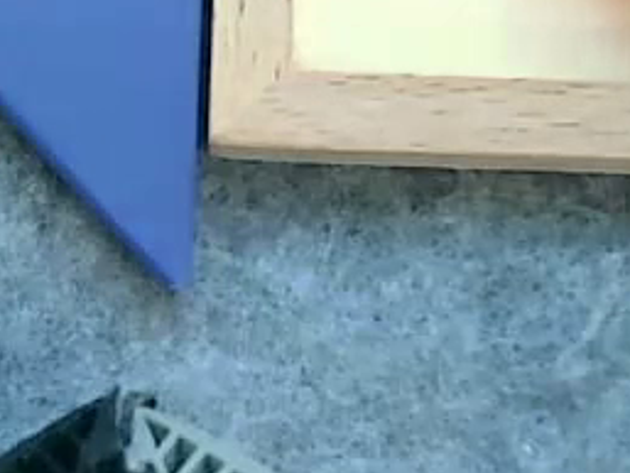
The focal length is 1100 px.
Estimate how far from the lens the point at (432,435) is.
=> Roughly 5.3 in.
At what distance from the camera does the point at (153,275) appear?
=> About 4.9 in.
How far from the point at (628,417) is the point at (623,67)?
=> Approximately 1.7 in.
If you measured straight from the point at (457,398) to the point at (153,275) with a ruler, what would you get?
=> I'd say 1.6 in.
